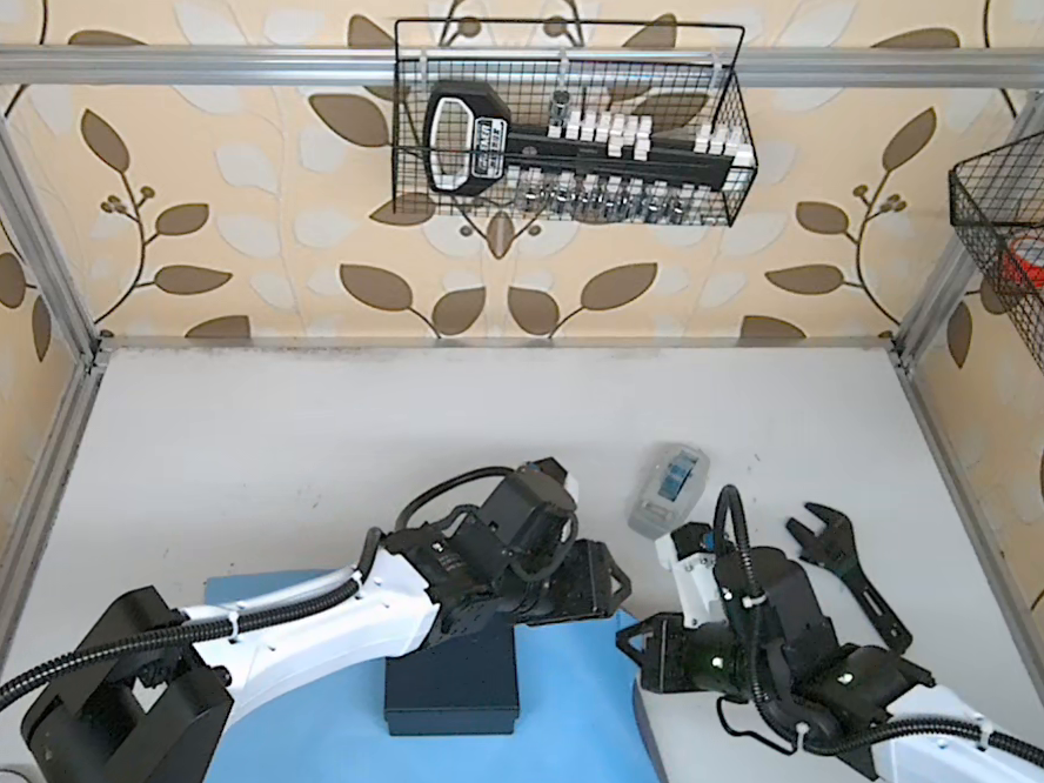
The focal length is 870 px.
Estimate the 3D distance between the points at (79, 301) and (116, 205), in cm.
18.4
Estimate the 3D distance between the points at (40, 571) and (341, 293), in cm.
52.0
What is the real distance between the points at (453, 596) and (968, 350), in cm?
90.9
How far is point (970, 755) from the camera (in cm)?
53.1
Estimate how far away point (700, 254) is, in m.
1.145
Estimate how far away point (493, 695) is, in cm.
83.4
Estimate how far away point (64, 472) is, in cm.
111.4
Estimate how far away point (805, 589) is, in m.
0.647
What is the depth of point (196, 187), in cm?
107.3
